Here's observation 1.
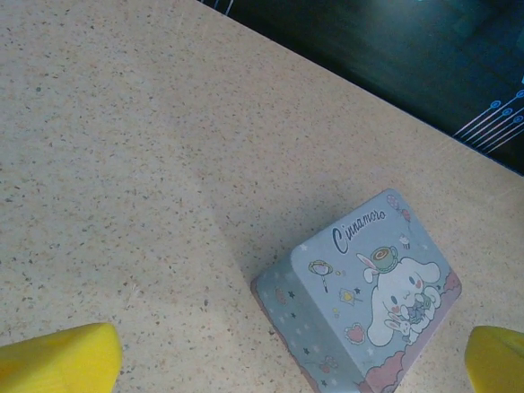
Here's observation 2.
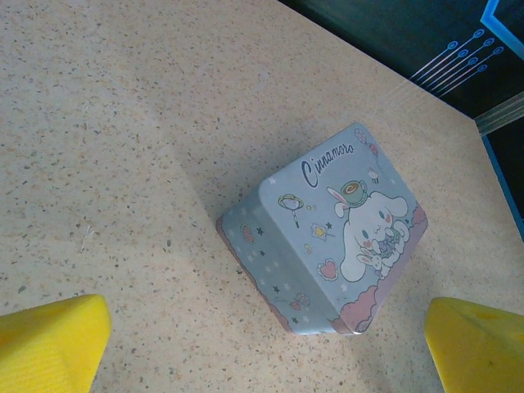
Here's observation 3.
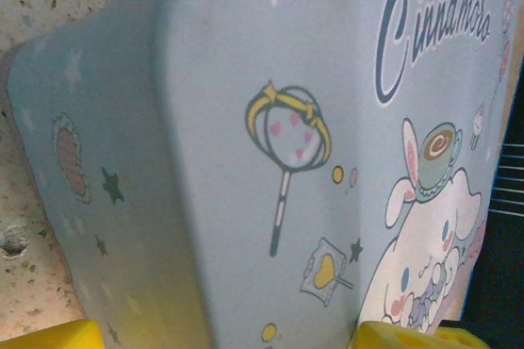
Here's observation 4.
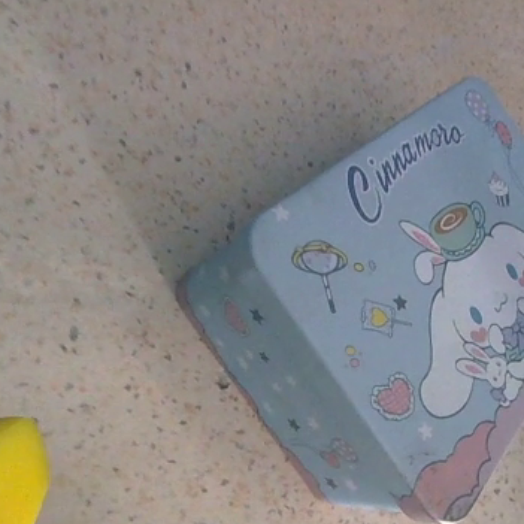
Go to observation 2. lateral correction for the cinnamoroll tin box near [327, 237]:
right
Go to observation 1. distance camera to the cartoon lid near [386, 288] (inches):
12
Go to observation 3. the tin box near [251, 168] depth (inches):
2
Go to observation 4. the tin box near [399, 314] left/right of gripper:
right
